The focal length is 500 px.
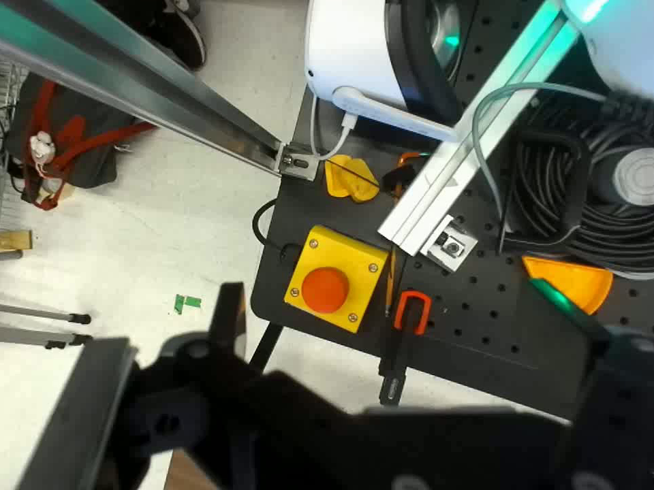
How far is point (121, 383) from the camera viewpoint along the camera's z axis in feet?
0.325

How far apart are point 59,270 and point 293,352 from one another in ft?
2.504

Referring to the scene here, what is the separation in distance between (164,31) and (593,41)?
3.637ft

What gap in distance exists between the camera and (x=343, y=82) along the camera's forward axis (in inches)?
15.28

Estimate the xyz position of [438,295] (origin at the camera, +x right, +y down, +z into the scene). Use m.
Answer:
(0.107, 0.049, 0.493)

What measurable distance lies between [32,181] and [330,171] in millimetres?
1183

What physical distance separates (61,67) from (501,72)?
352mm

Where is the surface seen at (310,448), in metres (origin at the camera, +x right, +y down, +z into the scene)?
(-0.003, 0.032, 0.079)

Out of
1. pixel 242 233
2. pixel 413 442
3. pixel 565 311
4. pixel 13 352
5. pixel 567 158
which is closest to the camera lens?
pixel 413 442

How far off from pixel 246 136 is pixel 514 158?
0.234 metres

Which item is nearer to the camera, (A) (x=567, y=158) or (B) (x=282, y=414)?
(B) (x=282, y=414)

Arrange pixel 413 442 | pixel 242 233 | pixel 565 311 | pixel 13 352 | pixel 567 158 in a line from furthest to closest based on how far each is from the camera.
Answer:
pixel 13 352 → pixel 242 233 → pixel 567 158 → pixel 565 311 → pixel 413 442

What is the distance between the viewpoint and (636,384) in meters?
0.099

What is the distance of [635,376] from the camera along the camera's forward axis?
0.338 ft

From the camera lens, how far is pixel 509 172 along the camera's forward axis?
0.454 m

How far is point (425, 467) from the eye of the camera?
0.075m

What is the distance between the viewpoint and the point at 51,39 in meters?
0.204

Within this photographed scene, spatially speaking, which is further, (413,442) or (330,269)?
(330,269)

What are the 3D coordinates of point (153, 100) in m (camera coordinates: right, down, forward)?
(-0.100, -0.083, 0.283)

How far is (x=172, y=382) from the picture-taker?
0.109m

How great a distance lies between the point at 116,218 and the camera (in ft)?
4.687

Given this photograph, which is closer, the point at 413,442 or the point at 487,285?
the point at 413,442

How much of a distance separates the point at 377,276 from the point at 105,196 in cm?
120.6
